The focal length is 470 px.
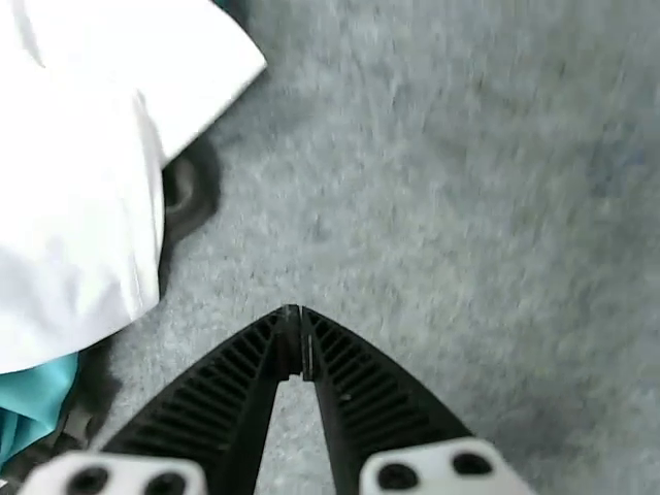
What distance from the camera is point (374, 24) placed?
21.7cm

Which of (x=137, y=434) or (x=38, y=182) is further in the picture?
(x=38, y=182)

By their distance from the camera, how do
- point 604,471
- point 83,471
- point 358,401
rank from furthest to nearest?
point 604,471 > point 358,401 > point 83,471

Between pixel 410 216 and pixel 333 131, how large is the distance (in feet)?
0.18

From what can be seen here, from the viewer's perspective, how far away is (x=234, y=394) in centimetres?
9.7

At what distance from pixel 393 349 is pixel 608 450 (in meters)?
0.13

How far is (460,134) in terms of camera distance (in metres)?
0.22

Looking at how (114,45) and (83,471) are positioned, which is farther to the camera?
(114,45)

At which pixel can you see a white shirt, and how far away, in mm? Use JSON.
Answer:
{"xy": [84, 155], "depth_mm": 204}

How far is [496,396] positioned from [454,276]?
0.07 m

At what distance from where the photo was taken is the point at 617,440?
0.25m

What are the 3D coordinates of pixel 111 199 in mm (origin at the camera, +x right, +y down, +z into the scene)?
(-92, -19, 209)

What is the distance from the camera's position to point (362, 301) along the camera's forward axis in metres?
0.24

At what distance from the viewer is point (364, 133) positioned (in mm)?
223

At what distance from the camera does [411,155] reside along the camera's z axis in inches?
8.79

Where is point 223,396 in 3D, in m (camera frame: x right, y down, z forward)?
(-0.019, 0.031, 0.094)

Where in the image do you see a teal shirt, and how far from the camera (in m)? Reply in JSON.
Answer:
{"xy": [31, 414], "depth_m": 0.197}

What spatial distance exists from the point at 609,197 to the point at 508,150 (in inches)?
2.09

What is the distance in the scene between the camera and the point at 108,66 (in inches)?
8.02
